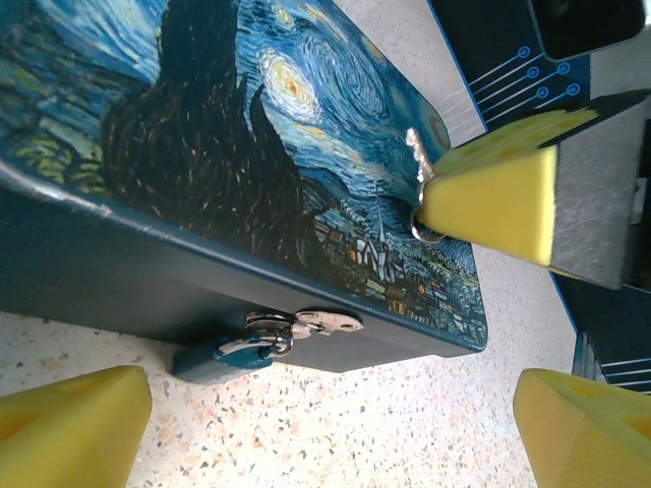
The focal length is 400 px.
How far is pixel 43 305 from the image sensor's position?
0.346 feet

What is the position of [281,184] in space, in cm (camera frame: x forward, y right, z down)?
(9.6, -1.1, -1.4)

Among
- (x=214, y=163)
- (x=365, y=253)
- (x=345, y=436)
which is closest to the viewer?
(x=214, y=163)

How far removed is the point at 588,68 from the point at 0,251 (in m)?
0.75

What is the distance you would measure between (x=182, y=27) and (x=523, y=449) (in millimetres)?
381

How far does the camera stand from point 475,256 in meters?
0.40

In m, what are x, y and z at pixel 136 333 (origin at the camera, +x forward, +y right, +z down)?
(0.129, -0.062, 0.030)

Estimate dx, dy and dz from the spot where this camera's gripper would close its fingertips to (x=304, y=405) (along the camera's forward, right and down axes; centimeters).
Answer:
(8.2, -1.0, 3.7)

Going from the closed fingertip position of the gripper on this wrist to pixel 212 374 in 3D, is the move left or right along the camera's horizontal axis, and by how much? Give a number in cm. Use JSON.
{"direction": "left", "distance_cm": 3.9}

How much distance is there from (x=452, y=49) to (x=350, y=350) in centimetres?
70.2

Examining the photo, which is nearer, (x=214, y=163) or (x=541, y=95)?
(x=214, y=163)

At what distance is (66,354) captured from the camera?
116 mm

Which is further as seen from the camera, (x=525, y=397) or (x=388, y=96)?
(x=388, y=96)

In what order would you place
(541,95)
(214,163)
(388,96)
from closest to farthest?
(214,163) < (388,96) < (541,95)

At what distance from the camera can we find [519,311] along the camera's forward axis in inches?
17.62

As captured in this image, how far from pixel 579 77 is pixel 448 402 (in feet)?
1.95

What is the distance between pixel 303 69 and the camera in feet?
0.40

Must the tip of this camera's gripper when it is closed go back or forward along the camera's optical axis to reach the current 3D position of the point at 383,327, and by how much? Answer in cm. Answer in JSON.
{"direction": "forward", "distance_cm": 2.3}

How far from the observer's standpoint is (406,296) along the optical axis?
0.12 metres

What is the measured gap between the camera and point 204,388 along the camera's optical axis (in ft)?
0.47

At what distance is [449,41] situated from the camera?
71.0 centimetres

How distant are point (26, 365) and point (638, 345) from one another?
2.619ft

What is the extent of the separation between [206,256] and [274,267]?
0.02 m

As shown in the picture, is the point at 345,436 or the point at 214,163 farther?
the point at 345,436

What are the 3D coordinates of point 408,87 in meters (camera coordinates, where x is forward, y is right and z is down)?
(0.189, 0.040, -0.075)

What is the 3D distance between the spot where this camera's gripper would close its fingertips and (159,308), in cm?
5.3

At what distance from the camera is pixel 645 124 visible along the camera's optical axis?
0.12 m
